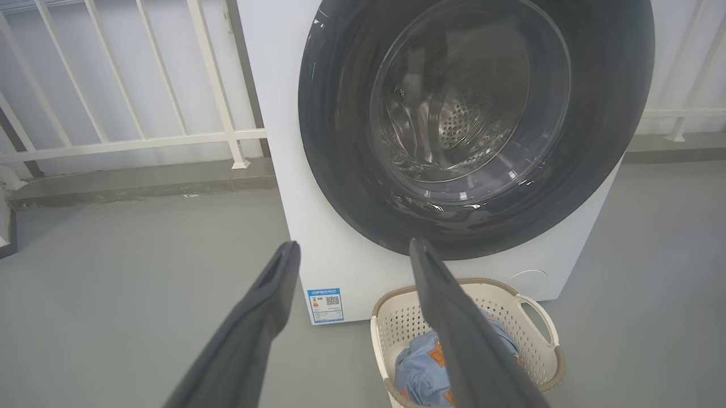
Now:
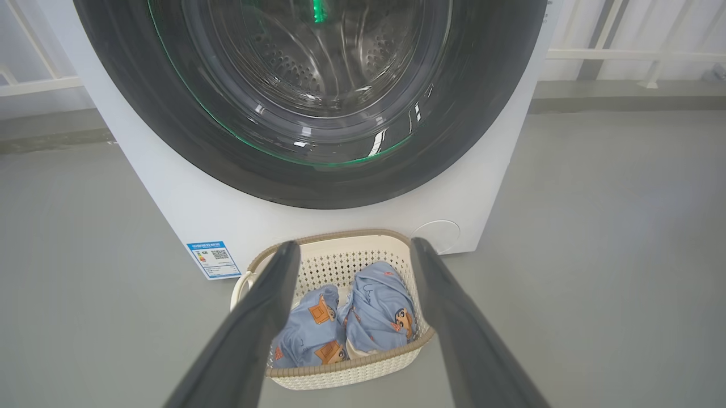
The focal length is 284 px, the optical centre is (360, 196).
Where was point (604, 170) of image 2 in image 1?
[654, 221]
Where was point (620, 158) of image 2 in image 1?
[665, 209]
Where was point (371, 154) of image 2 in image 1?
[488, 214]
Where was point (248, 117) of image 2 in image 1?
[397, 185]
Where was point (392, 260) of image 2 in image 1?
[489, 308]
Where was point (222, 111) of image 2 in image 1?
[377, 180]
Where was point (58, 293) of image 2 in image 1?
[165, 338]
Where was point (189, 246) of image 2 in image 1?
[309, 292]
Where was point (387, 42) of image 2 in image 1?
[503, 126]
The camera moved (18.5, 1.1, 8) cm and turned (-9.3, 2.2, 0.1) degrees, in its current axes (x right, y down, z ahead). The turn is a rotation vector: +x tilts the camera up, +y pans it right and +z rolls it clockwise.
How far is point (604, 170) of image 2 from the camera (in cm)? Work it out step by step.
In image 1: (654, 221)
Lens distortion: too large to triangulate
Estimated depth ≈ 86.4 cm
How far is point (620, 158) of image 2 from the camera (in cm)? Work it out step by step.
In image 1: (665, 209)
Lens distortion: too large to triangulate
Estimated depth ≈ 91.2 cm
